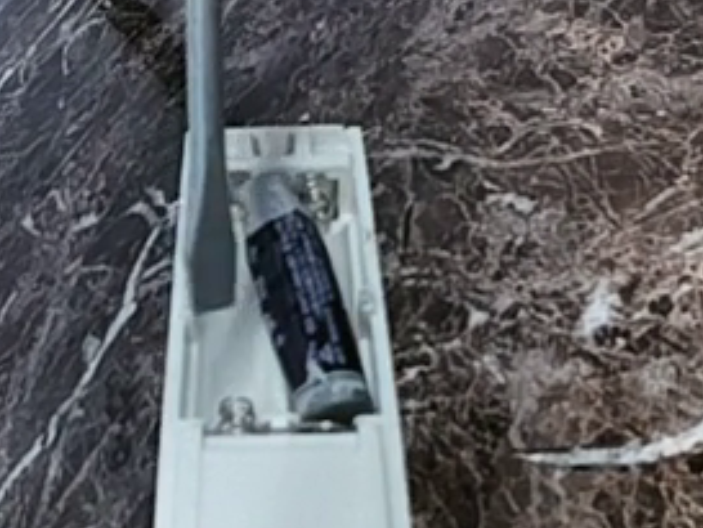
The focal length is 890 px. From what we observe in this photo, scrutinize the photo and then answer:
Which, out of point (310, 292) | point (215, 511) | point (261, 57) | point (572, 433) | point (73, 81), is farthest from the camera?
point (73, 81)

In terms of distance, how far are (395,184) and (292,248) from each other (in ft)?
0.48

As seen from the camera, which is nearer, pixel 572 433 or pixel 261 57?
pixel 572 433

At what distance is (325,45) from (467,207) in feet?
0.41

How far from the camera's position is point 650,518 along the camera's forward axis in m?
0.16

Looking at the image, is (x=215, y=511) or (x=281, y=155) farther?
(x=281, y=155)

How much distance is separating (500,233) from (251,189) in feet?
0.36

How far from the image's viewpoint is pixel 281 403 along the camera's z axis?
110mm

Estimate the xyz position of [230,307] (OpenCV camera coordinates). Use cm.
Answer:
(-1.7, 0.6, 12.0)

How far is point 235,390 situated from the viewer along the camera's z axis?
0.363ft

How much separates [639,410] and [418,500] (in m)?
0.05

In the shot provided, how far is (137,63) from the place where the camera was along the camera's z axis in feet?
1.39

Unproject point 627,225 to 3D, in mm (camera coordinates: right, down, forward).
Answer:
(68, -10, 210)

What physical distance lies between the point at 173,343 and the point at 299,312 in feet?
0.06

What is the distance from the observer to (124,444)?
0.808 feet

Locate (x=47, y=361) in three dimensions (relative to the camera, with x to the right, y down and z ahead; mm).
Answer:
(-105, 34, 292)

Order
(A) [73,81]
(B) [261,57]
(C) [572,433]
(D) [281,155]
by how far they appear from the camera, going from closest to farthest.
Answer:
(D) [281,155] < (C) [572,433] < (B) [261,57] < (A) [73,81]

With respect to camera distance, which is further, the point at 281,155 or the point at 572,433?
the point at 572,433

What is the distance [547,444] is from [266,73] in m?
0.21

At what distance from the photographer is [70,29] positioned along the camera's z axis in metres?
0.51

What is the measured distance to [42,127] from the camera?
43.1 centimetres

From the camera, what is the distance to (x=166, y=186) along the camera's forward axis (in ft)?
1.07

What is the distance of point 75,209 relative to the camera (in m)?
0.35
